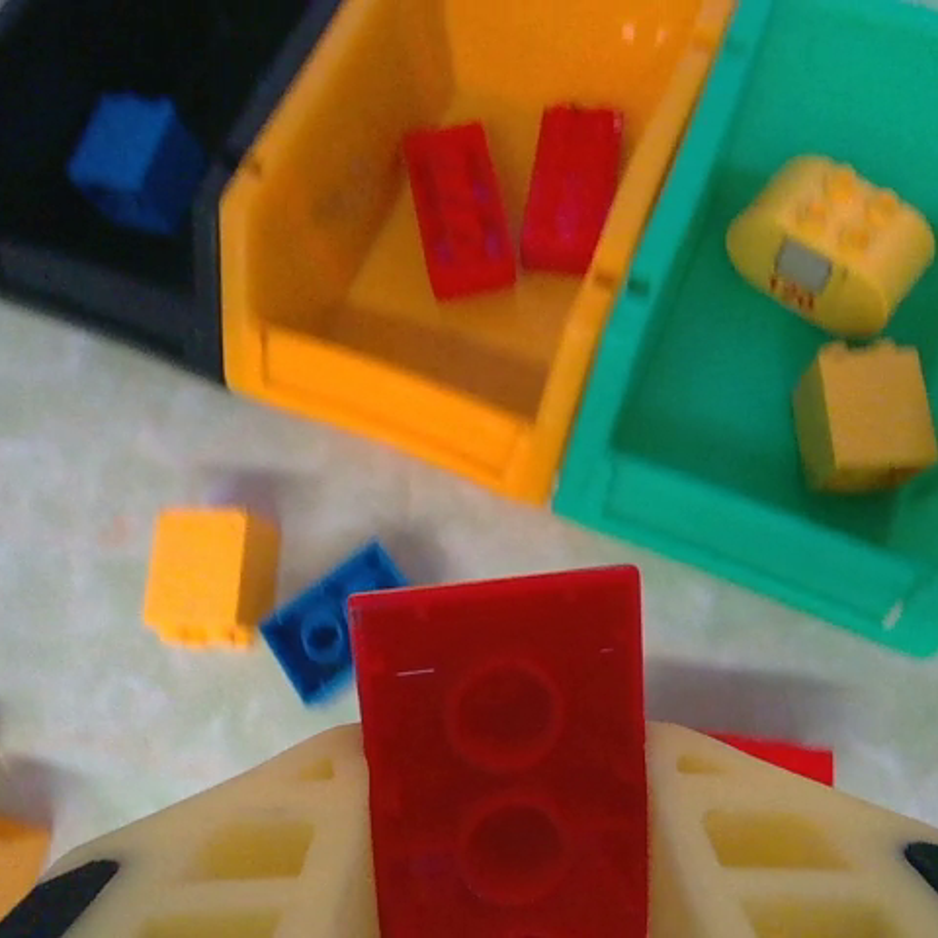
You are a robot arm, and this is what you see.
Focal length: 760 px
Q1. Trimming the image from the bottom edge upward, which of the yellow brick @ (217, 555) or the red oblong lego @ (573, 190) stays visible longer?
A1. the red oblong lego

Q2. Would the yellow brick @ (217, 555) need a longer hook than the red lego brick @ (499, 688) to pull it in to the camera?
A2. yes

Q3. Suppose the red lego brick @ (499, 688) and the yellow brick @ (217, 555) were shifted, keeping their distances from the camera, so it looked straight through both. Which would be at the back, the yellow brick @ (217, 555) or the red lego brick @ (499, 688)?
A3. the yellow brick

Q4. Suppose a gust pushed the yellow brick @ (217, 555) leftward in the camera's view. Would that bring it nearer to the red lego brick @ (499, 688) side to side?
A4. no

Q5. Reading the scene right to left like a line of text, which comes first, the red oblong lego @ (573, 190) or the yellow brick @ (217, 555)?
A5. the red oblong lego

